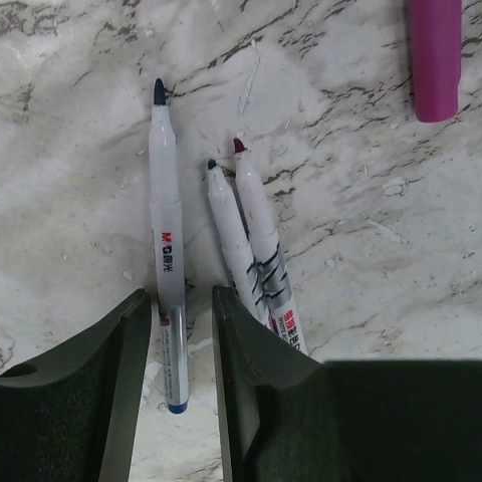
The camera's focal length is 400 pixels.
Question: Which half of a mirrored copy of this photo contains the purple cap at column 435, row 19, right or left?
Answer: left

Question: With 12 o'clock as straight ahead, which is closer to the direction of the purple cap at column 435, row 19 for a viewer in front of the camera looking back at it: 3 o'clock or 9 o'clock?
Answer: 9 o'clock

